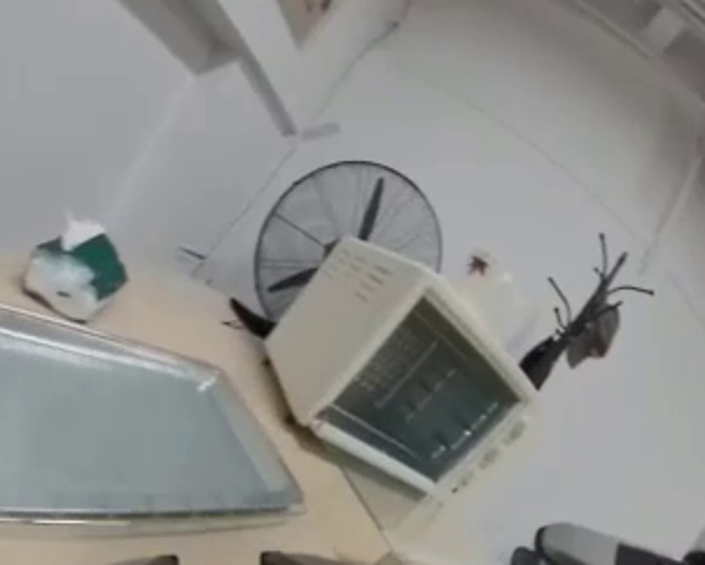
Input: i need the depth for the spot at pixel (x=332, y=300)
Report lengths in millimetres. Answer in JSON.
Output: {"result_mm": 560}
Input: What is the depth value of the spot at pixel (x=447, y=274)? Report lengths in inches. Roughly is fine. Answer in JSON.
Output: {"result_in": 72}
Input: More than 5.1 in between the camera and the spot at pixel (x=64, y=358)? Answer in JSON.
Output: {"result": true}
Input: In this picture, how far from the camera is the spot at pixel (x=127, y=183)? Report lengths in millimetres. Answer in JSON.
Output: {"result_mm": 1165}
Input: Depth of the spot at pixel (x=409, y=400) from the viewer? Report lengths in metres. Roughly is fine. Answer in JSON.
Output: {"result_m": 0.66}
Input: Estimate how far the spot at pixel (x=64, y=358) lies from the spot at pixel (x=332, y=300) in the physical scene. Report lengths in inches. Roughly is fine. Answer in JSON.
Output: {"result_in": 15}
